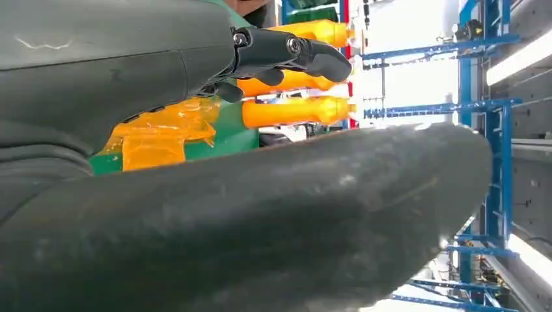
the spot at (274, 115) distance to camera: 612 mm.
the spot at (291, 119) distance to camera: 605 mm.
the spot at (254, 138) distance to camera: 706 mm.
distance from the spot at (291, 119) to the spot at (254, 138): 140 mm.
